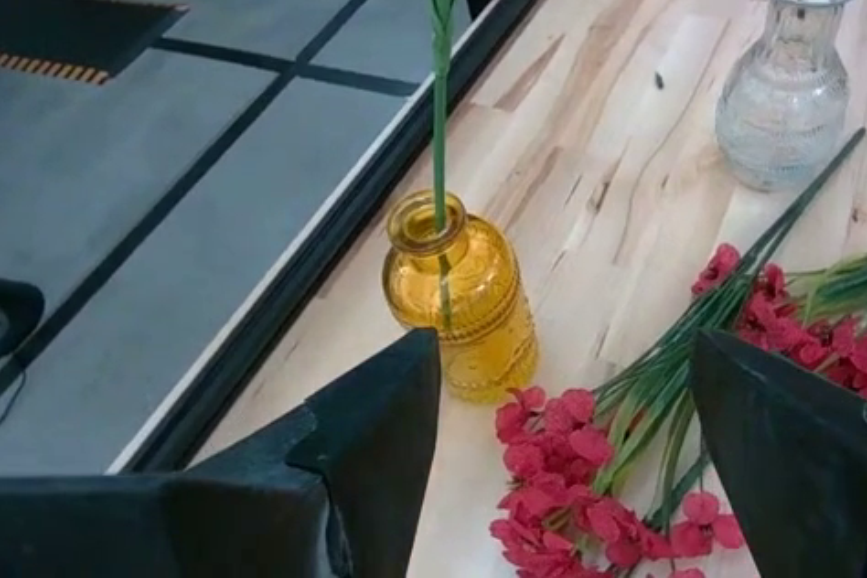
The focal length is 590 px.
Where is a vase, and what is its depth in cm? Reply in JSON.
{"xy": [787, 86], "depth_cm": 32.9}
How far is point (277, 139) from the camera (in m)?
1.862
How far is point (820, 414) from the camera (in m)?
0.071
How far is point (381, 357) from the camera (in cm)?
9.2
